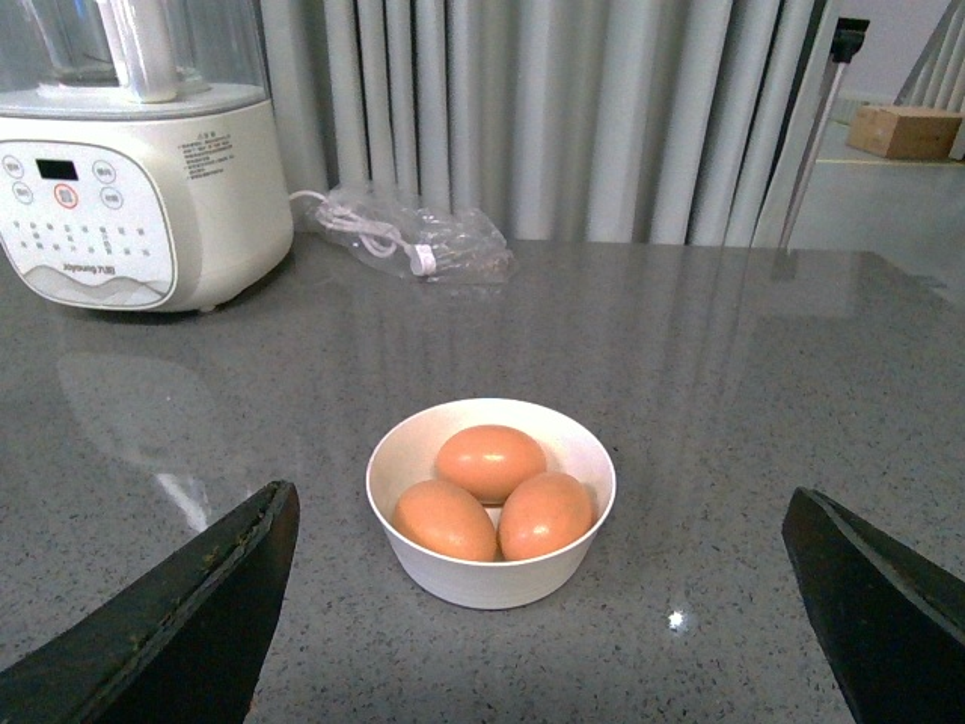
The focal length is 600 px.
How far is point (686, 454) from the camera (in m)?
0.377
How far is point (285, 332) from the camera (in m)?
0.521
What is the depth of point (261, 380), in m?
0.450
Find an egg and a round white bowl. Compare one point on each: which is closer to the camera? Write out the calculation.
Egg: pixel (548, 512), depth ≈ 26.6 cm
Round white bowl: pixel (403, 459), depth ≈ 31.6 cm
Depths: 26.6 < 31.6
Closer: egg
